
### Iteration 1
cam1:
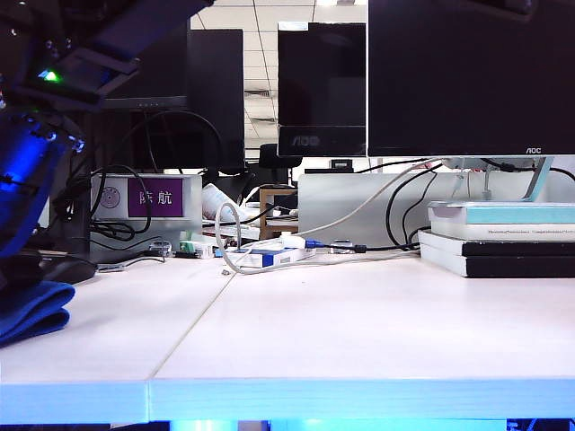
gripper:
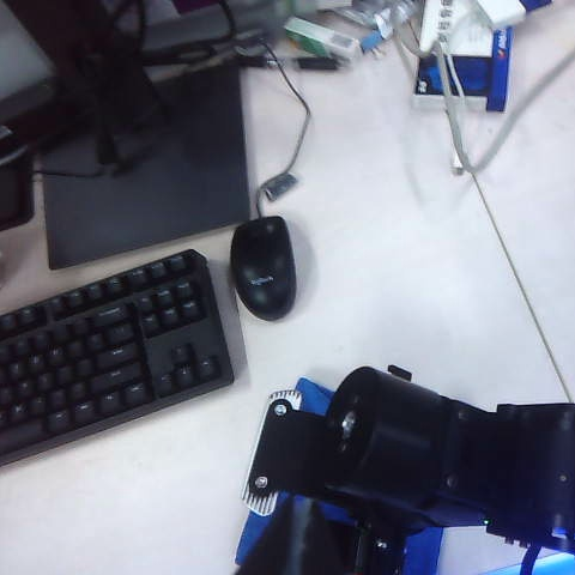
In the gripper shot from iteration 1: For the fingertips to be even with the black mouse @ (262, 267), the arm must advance 39.2 centimeters.

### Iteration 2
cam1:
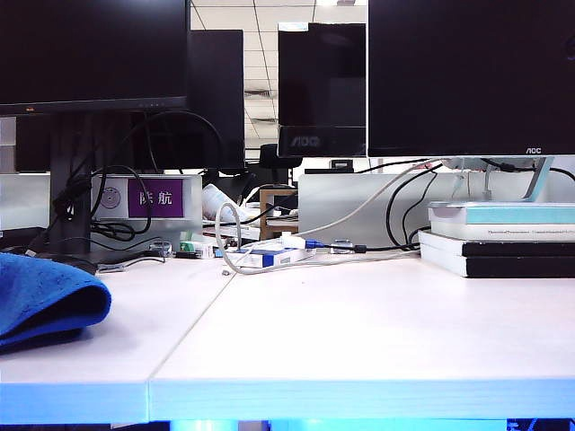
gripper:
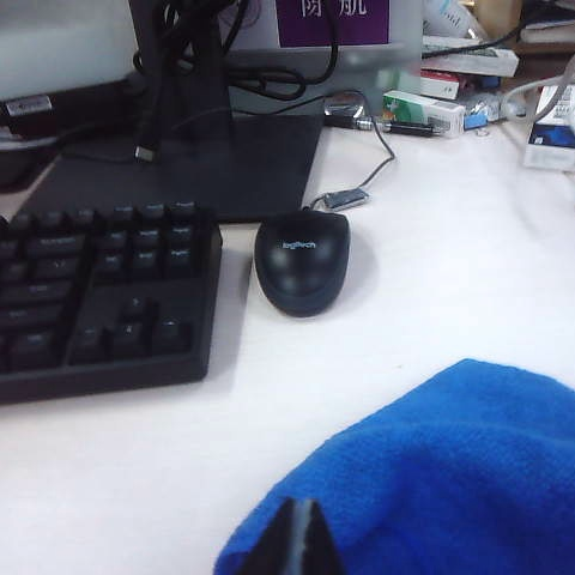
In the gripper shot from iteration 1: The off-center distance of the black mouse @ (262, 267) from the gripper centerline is 8.1 centimeters left.
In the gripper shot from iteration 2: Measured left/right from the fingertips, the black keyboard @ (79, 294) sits 14.6 centimeters left.
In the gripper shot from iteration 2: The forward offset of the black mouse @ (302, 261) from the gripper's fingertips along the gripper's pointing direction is 22.7 centimeters.
